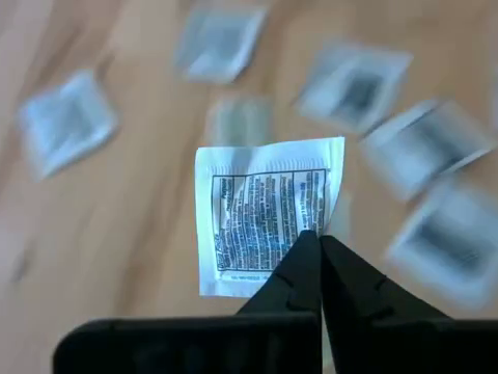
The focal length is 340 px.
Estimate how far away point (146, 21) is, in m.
0.251
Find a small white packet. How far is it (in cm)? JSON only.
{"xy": [66, 115], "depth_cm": 22.4}
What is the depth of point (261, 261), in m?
0.182
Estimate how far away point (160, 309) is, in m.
0.179
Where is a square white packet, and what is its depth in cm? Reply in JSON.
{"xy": [421, 145], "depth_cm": 19.9}
